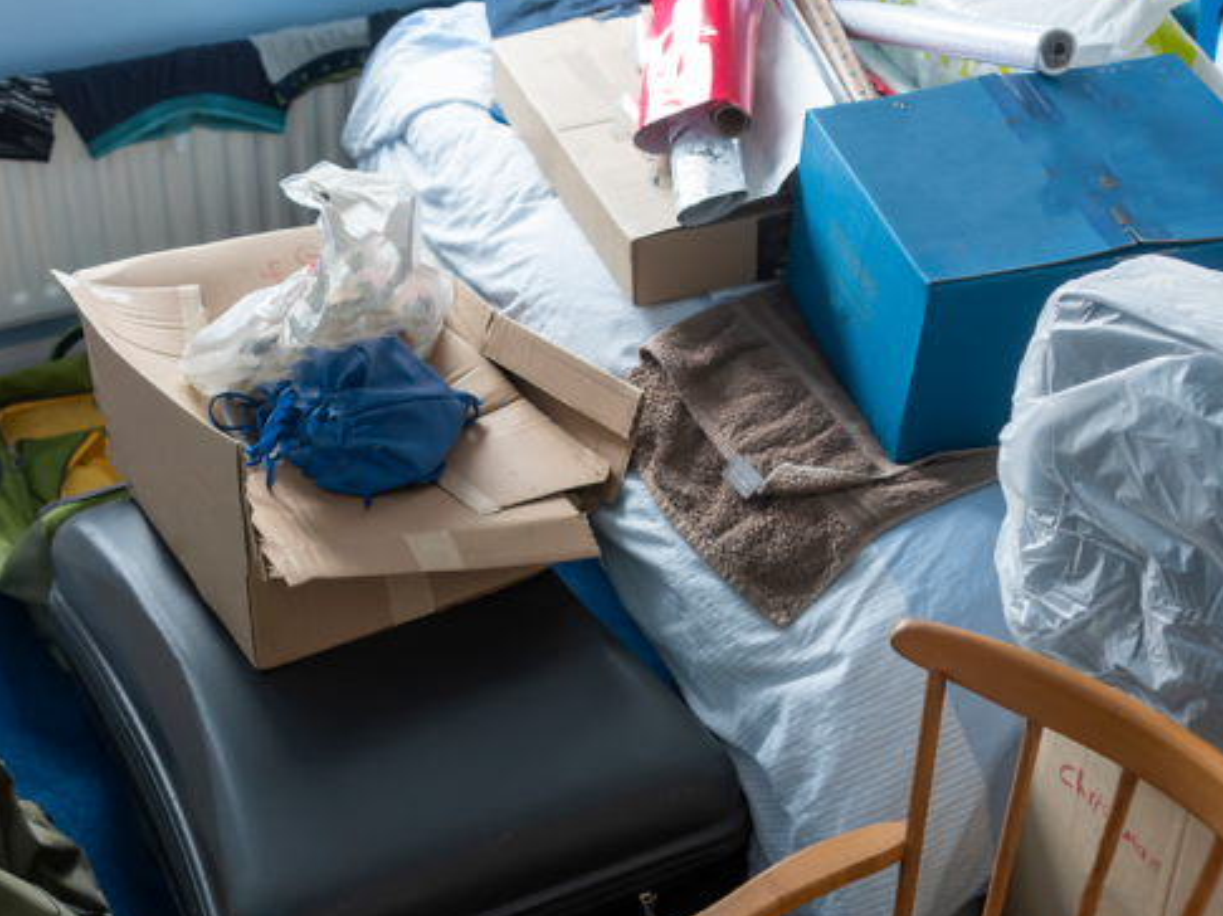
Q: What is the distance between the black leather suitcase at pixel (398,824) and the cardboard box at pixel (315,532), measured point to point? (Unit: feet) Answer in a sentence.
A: The real-world distance between the black leather suitcase at pixel (398,824) and the cardboard box at pixel (315,532) is approximately 1.0 feet.
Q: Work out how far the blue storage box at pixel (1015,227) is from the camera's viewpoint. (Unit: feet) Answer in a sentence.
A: The range from the camera to the blue storage box at pixel (1015,227) is 5.4 feet.
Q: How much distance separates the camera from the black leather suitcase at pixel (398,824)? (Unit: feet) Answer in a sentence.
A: In camera coordinates, the black leather suitcase at pixel (398,824) has a depth of 5.1 feet.
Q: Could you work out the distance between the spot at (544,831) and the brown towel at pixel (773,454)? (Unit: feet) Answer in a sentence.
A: The distance from the spot at (544,831) to the brown towel at pixel (773,454) is 1.5 feet.
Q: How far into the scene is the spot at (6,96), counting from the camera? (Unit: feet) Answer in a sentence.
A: The spot at (6,96) lies at roughly 7.9 feet from the camera.
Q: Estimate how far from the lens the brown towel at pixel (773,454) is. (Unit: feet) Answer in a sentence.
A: The brown towel at pixel (773,454) sits 5.7 feet from the camera.
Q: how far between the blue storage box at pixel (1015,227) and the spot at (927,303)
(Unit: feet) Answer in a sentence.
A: From the blue storage box at pixel (1015,227) to the spot at (927,303) it is 0.4 feet.
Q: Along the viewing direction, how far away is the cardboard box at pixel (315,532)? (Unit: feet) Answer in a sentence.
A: From the lens, the cardboard box at pixel (315,532) is about 5.5 feet away.
